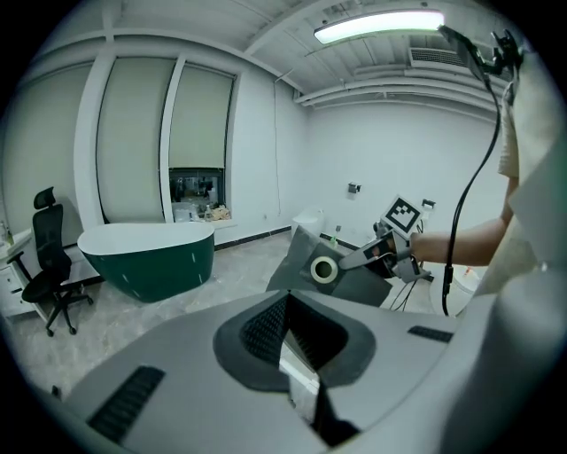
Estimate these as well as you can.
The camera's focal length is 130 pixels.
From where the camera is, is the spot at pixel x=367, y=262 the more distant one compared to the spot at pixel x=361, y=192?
nope
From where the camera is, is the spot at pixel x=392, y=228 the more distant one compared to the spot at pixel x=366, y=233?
nope
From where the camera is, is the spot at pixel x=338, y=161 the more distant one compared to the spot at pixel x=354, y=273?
yep
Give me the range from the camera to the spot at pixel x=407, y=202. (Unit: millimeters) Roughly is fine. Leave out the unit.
195
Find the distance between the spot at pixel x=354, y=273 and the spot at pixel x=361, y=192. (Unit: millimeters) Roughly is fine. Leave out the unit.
2100
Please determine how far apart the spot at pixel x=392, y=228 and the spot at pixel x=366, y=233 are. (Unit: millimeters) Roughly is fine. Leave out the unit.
2120
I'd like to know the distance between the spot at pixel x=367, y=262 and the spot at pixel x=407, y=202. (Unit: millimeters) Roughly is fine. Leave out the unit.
137
